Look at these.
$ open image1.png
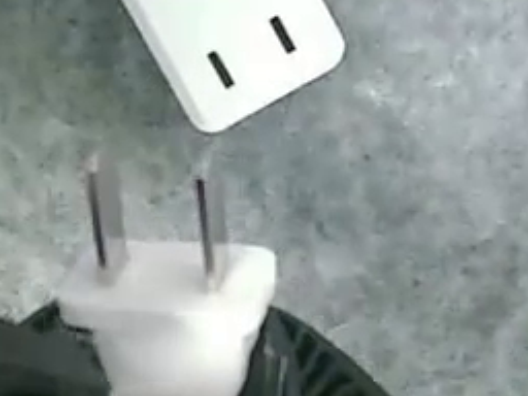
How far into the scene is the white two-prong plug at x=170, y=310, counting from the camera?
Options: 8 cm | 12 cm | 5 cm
12 cm
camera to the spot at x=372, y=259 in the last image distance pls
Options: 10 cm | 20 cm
20 cm
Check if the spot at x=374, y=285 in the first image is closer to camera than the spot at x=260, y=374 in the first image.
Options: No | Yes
No
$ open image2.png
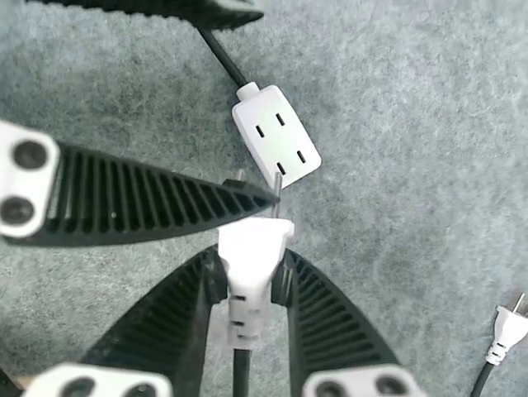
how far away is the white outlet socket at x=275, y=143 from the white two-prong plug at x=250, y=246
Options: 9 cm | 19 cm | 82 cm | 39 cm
9 cm
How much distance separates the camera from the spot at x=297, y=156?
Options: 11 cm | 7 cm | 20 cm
20 cm
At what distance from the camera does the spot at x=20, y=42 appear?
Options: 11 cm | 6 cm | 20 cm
20 cm
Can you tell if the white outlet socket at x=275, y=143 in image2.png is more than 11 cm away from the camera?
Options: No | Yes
Yes
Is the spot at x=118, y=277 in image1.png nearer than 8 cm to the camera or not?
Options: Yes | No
No
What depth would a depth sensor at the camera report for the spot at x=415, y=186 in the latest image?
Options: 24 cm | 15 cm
24 cm
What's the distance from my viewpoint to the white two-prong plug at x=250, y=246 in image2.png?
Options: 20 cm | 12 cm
12 cm
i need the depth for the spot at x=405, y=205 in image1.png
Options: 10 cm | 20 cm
20 cm
